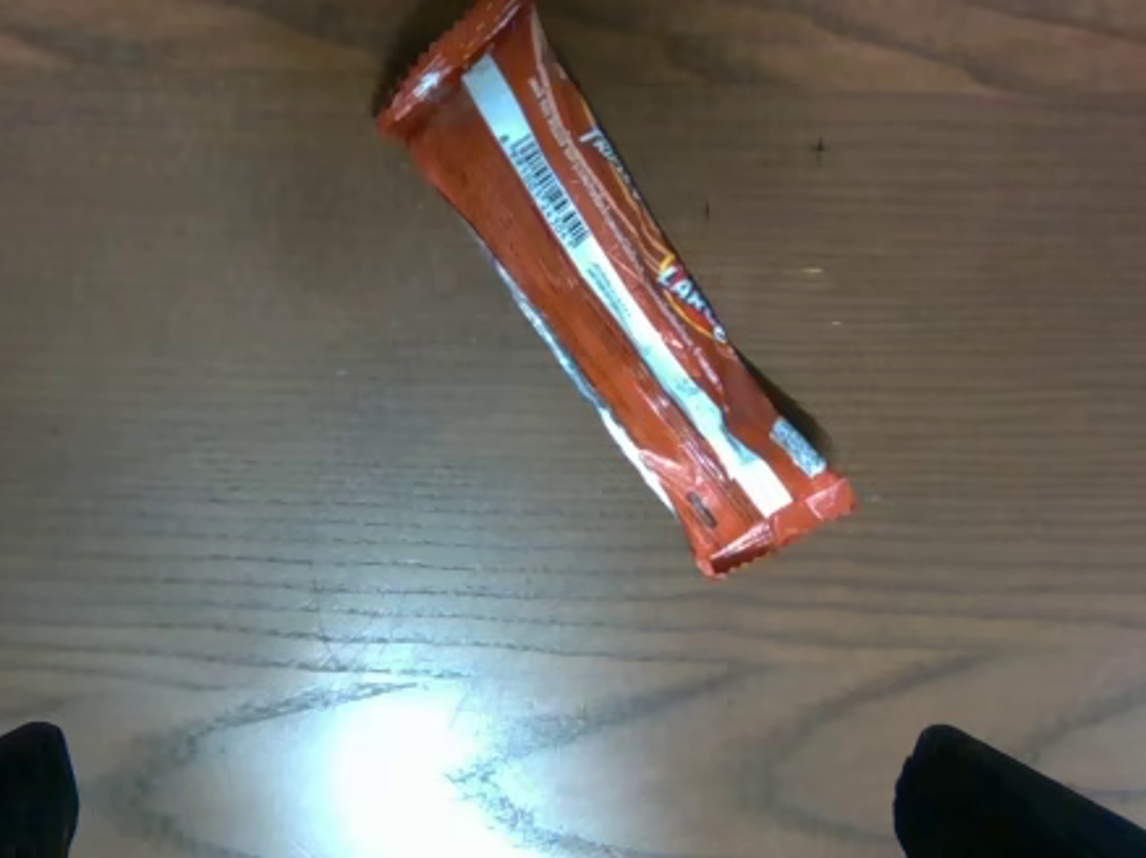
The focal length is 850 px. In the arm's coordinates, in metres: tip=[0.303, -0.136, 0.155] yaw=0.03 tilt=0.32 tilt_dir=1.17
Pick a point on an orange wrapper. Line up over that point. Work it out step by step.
Orange wrapper: at (490, 116)
Where the gripper would land: (405, 492)
Error right in the picture ~ 0.023 m
Error up in the picture ~ 0.105 m
Picture right, in the arm's axes = (cos(yaw), sin(yaw)) = (cos(0.03), sin(0.03)) = (1.000, 0.030)
Picture up, in the arm's axes = (-sin(yaw), cos(yaw)) = (-0.030, 1.000)
Move = error right * picture right + error up * picture up = 0.023 * (1.000, 0.030) + 0.105 * (-0.030, 1.000) = (0.020, 0.106) m
Goal = tip + move = (0.303, -0.136) + (0.020, 0.106) = (0.323, -0.030) m
Length of the move = sqrt(0.020**2 + 0.106**2) = 0.108 m
Lined up to begin with (within 0.02 m)? 0.108 >= 0.02, so no
